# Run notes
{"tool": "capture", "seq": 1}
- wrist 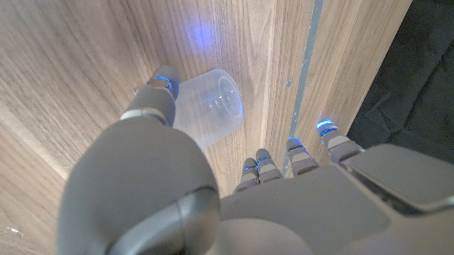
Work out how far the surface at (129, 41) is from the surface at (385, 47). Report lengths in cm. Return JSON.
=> {"answer_cm": 50.4}
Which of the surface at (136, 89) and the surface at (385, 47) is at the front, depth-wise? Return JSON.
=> {"answer": "surface at (136, 89)"}
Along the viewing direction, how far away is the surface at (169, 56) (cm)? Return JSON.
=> {"answer_cm": 20.7}
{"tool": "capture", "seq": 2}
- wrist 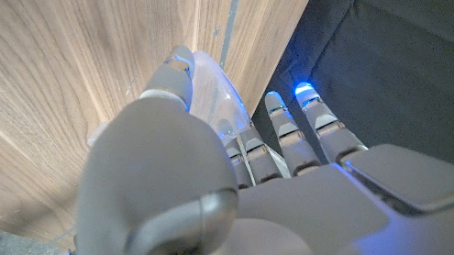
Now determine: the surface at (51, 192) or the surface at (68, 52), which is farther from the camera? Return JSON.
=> {"answer": "surface at (51, 192)"}
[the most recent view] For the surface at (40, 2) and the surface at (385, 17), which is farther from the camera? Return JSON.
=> {"answer": "surface at (385, 17)"}
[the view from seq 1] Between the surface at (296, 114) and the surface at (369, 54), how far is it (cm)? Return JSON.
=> {"answer_cm": 18.9}
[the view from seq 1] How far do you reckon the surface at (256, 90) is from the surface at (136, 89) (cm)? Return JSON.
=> {"answer_cm": 17.0}
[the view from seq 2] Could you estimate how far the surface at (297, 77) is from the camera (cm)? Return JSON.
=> {"answer_cm": 72.6}
